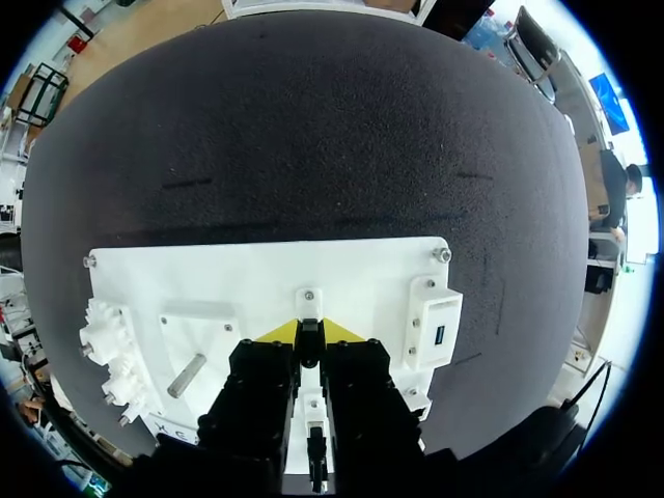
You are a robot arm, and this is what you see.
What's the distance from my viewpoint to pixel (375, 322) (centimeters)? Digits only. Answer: 12.9
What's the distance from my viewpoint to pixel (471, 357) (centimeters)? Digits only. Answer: 14.7
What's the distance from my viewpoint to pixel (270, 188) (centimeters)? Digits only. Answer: 12.9
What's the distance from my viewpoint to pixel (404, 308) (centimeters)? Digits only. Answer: 12.9
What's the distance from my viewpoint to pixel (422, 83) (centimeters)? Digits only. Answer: 13.0
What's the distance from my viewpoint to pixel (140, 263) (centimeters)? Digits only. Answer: 11.7
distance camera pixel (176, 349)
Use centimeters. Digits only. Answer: 11.7
